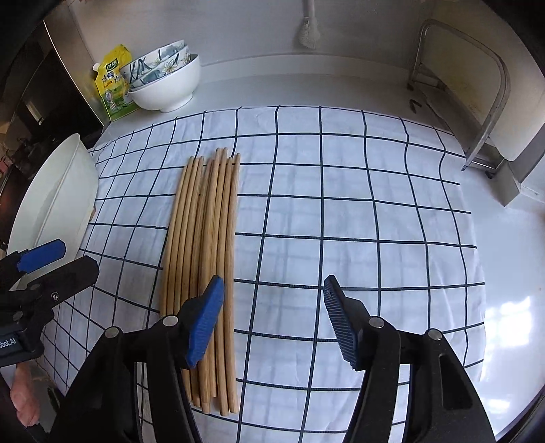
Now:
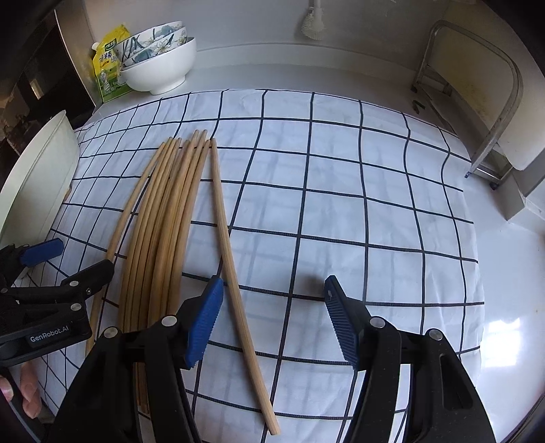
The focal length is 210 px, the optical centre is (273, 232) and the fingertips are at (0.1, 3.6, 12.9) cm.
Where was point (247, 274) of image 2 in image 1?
[282, 273]
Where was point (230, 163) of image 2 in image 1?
[254, 177]
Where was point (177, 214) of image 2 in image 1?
[214, 228]
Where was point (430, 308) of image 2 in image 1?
[435, 290]
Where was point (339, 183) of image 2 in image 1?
[351, 190]
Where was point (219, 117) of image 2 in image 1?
[237, 134]
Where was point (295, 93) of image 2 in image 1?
[304, 109]
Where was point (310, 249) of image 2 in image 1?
[332, 248]
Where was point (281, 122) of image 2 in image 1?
[294, 136]
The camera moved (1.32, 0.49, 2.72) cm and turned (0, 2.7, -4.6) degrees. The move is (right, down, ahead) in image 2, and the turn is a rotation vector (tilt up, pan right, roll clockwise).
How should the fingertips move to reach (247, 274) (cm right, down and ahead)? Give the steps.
In image 1: (282, 273)
Lens distortion: small
Corrected for the turn = (282, 273) rotated by (0, -2.7, 4.6) degrees = (269, 273)
Shift in x = 269 - 247 = 22 px
Pixels from centre = 269 - 273 = -4 px
Depth = (focal length * move right - pixels from centre * move ahead) / shift = (210 * 1.32 - (-4) * 2.72) / 22 = (277.2 - (-10.88)) / 22 = 288.08 / 22 = 13.1 cm
Right of the camera = (x - centre x) * depth / focal length = (247 - 273) * 13.1 / 210 = -1.6 cm
Down from the camera = (y - centre y) * depth / focal length = (274 - 232) * 13.1 / 210 = 2.6 cm
From the fingertips = (right, down, depth) - fingertips = (-1.6, 2.6, 13.1) - (0.1, 3.6, 12.9) = (-1.7, -1.0, 0.2) cm
Is that point where the fingertips would close? yes
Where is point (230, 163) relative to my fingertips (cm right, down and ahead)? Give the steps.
In image 1: (254, 177)
Lens distortion: too large to triangulate
Depth ≈ 17.1 cm
Right of the camera ≈ -3.7 cm
Down from the camera ≈ -6.0 cm
From the fingertips = (right, down, depth) - fingertips = (-3.7, -6.0, 17.1) - (0.1, 3.6, 12.9) = (-3.8, -9.6, 4.2) cm
Is that point where the fingertips would close? no
